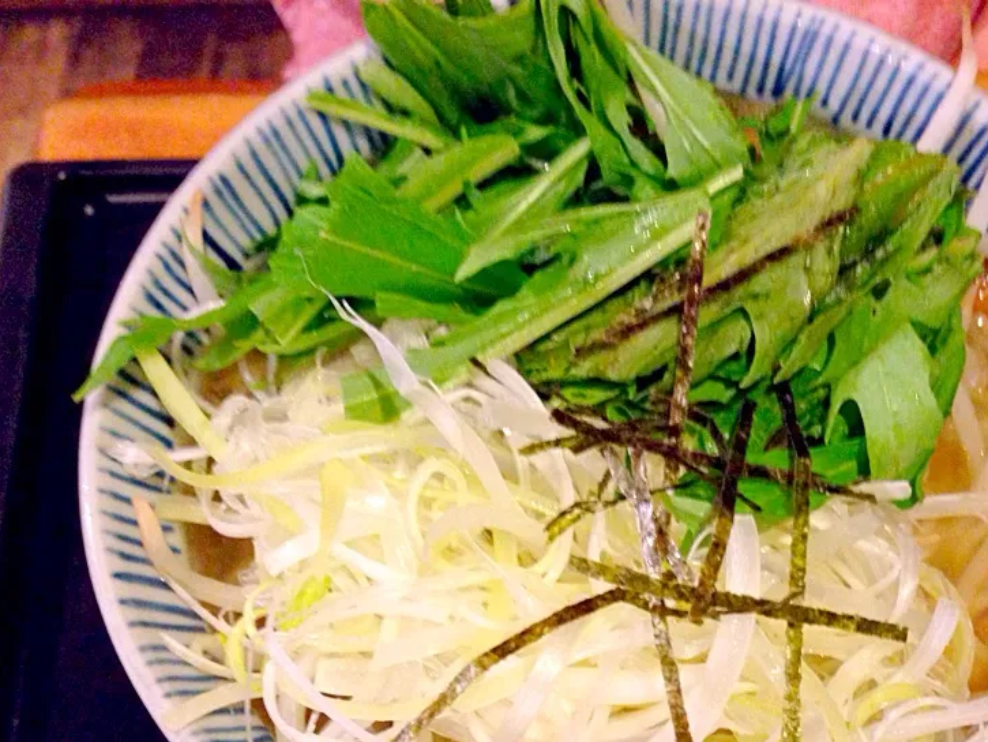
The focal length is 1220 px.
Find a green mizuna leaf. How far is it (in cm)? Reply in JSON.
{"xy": [893, 404], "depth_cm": 21.7}
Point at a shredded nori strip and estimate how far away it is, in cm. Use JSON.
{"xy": [796, 579], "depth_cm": 21.7}
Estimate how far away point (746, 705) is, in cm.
21.9
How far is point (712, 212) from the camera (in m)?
0.218
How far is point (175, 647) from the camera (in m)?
0.221
